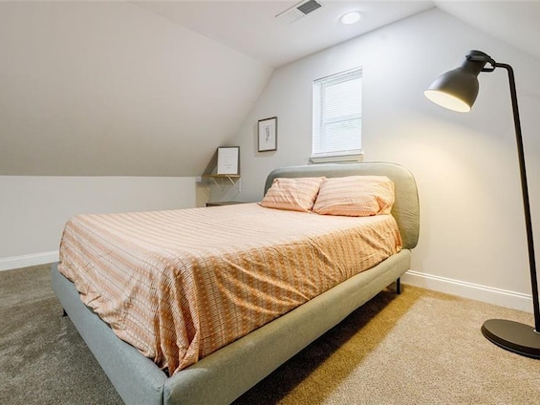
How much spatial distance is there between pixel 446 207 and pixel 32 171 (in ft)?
14.3

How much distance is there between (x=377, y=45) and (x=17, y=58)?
3.21 metres

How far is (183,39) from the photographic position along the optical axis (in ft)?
8.78

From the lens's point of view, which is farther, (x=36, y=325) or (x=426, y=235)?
(x=426, y=235)

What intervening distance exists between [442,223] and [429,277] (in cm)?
51

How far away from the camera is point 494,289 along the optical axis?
221 cm

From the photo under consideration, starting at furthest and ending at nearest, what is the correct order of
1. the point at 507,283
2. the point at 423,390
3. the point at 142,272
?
the point at 507,283, the point at 423,390, the point at 142,272

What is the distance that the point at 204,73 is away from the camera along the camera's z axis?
10.3ft

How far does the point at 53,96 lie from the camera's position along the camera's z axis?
8.11 feet

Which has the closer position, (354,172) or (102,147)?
(354,172)

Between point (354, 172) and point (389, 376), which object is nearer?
point (389, 376)

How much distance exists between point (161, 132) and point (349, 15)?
2506mm

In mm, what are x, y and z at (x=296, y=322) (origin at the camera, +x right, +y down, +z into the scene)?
(117, 539, 1219)

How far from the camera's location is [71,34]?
2163mm

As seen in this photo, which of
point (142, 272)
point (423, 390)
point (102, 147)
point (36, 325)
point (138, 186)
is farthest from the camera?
point (138, 186)

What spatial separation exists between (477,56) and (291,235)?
150 cm

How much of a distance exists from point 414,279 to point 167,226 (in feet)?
7.42

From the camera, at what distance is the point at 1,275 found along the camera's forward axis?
8.87 feet

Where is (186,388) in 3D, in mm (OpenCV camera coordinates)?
(-253, 562, 802)

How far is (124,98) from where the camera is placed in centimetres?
287

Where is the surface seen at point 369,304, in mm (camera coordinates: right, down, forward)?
(791, 817, 2208)

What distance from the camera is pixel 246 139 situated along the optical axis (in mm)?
4041

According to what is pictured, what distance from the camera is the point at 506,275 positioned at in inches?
85.5
